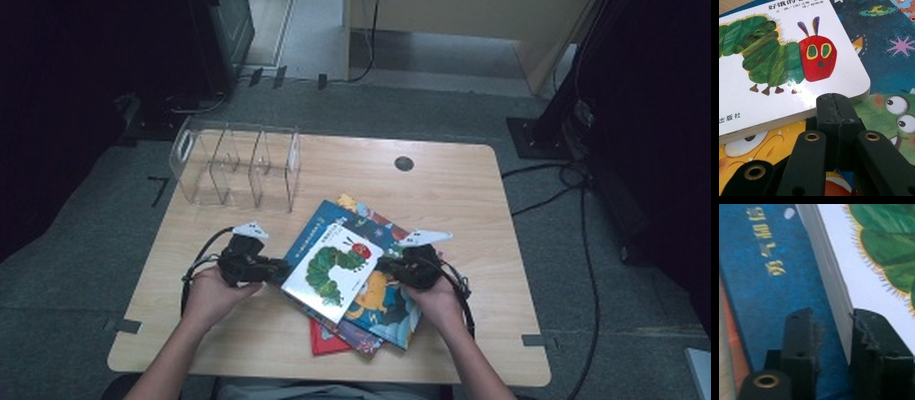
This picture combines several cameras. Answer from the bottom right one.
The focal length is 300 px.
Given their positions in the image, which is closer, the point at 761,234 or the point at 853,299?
the point at 853,299

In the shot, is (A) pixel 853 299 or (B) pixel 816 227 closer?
(A) pixel 853 299

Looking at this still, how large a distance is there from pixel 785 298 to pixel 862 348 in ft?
0.159

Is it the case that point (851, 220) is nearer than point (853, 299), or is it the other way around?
point (853, 299)

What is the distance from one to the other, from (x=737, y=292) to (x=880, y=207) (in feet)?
0.257

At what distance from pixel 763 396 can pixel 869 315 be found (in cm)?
4.6

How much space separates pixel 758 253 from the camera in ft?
0.427

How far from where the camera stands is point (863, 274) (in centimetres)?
11.3

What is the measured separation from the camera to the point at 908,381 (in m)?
0.074

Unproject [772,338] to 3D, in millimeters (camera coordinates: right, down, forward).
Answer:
(-17, 14, 117)

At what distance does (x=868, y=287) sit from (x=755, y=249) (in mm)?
52

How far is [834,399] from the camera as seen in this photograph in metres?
0.115

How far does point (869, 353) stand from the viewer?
3.21 inches

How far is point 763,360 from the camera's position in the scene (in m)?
0.112

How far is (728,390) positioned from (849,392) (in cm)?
5.4

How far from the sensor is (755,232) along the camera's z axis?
0.134 meters

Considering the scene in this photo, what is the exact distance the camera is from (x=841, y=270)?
0.110m

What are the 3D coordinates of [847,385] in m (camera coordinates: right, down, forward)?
(0.012, 0.033, 0.119)

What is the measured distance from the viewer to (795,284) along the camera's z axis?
13.0 centimetres

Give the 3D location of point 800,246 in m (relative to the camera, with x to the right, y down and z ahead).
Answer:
(-0.007, -0.025, 0.139)

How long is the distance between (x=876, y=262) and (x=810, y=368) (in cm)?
6.0
